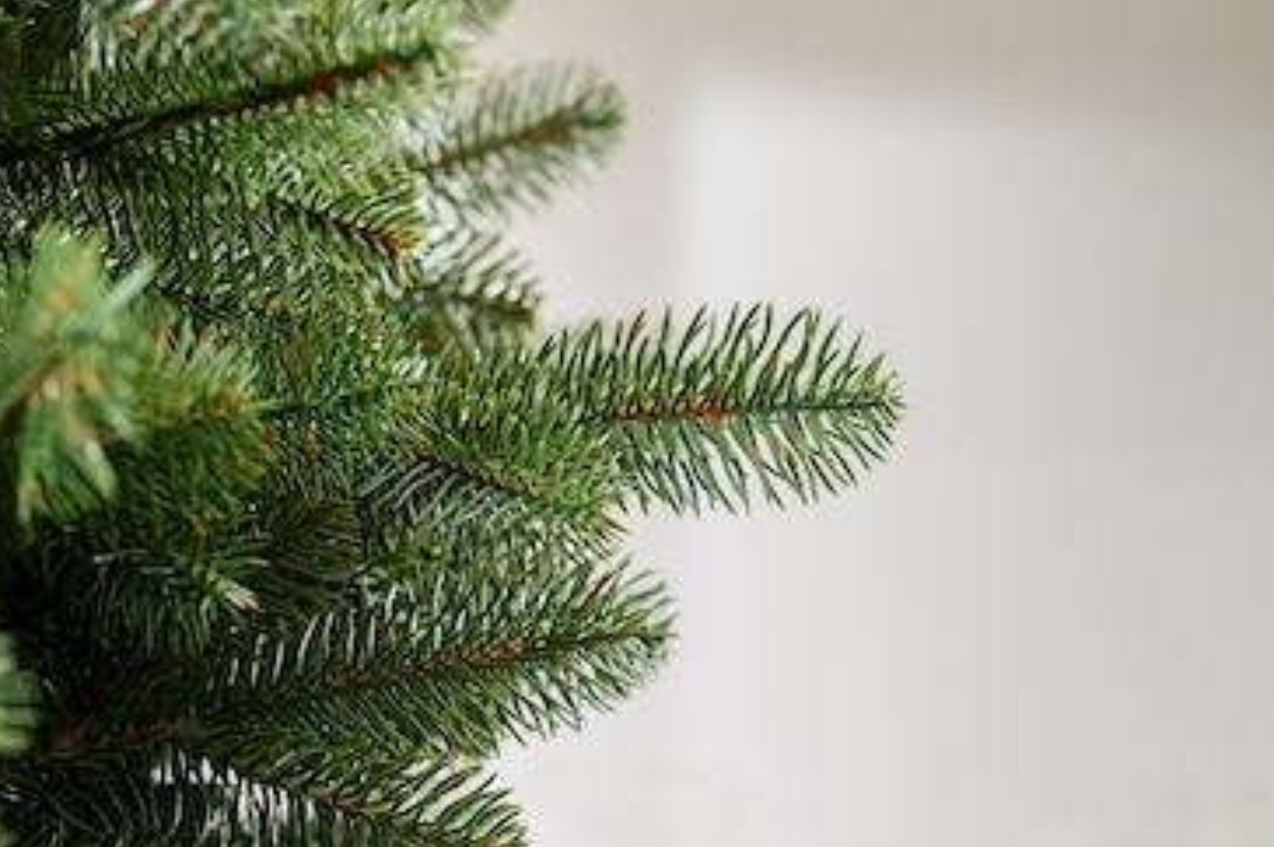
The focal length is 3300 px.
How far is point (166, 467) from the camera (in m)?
0.84
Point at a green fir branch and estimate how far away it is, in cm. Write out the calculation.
Position in the image: (729, 404)
Edges: (544, 358), (894, 421)
Size in the image = sqrt((894 - 544)**2 + (421 - 358)**2) = 356 px
Physical size ~ 10.0 cm
Distance = focal length * physical size / size in the image = 3300 * 10.0 / 356 = 92.7 cm
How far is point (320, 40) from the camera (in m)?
0.86
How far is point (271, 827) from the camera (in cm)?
92.7
